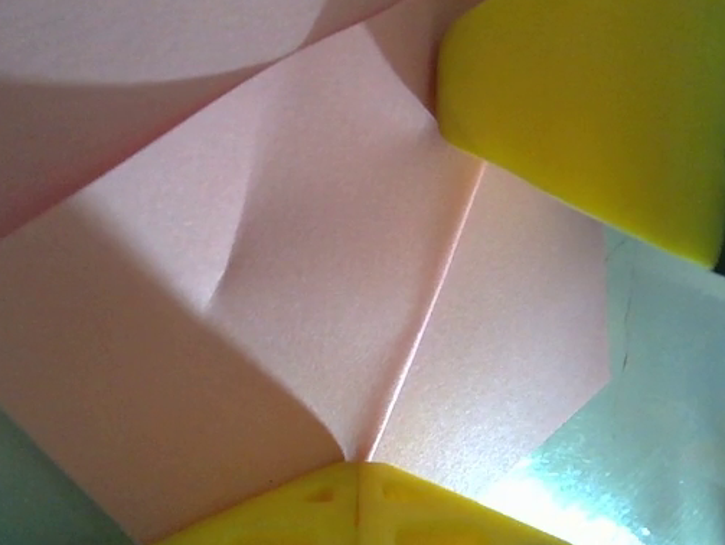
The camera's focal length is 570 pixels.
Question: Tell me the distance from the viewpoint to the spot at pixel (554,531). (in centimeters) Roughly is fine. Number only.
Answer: 15

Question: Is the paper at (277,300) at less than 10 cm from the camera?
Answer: Yes.

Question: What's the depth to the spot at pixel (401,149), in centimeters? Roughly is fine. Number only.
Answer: 8

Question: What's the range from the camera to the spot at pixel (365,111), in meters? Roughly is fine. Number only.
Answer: 0.07

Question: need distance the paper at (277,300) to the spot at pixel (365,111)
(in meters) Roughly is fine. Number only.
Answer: 0.03

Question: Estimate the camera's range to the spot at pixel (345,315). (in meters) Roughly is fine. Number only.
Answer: 0.08

